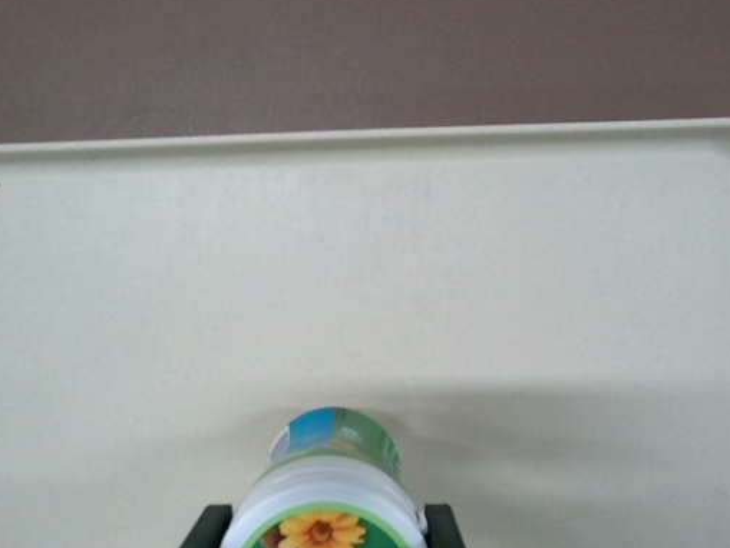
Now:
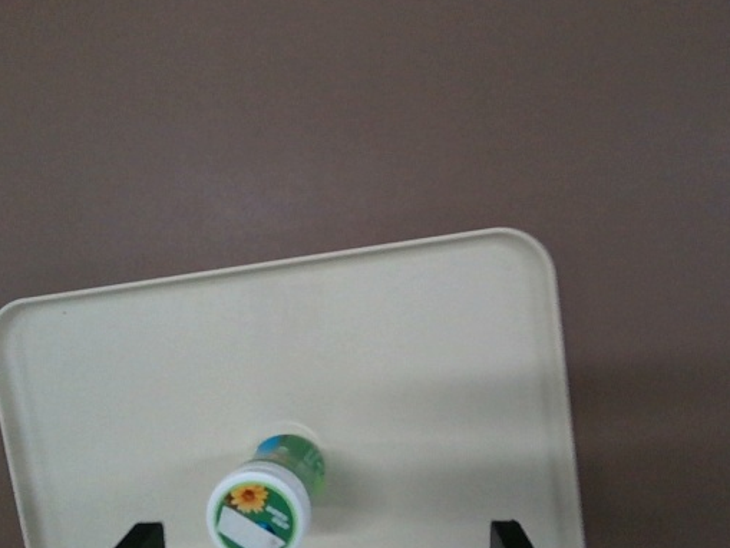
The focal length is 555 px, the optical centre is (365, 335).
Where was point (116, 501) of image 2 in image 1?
[51, 500]
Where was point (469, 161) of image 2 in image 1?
[691, 9]
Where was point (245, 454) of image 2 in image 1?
[273, 443]
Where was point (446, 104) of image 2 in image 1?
out of view
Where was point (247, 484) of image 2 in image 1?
[320, 507]
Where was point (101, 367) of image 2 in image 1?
[49, 280]
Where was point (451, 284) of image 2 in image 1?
[637, 204]
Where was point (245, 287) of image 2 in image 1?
[305, 172]
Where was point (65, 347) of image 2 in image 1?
out of view
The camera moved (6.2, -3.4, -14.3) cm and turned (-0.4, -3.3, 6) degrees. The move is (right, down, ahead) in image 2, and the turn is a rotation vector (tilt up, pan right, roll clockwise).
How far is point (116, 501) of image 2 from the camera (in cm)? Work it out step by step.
Match in image 1: (51, 500)
Lens distortion: small
Without the rotation = (51, 500) rotated by (0.4, 3.3, -6) degrees = (110, 520)
Parallax in y = 520 − 501 = 19 px
Pixels from centre = 520 − 335 = 185 px
Depth = (focal length × move down − pixels from centre × move ahead) ÷ parallax = (555 × (-3.4) − 185 × (-14.3)) ÷ 19 = (-1887 − (-2645.5)) ÷ 19 = 758.5 ÷ 19 = 39.9 cm
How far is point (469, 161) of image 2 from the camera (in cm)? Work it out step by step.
Match in image 1: (691, 9)
Lens distortion: small
Without the rotation = (691, 9) rotated by (0.4, 3.3, -6) degrees = (699, -43)
Parallax in x = 699 − 469 = 230 px
Pixels from centre = 699 − 365 = 334 px
Depth = (focal length × move right − pixels from centre × move ahead) ÷ parallax = (555 × 6.2 − 334 × (-14.3)) ÷ 230 = (3441 − (-4776.2)) ÷ 230 = 8217.2 ÷ 230 = 35.7 cm
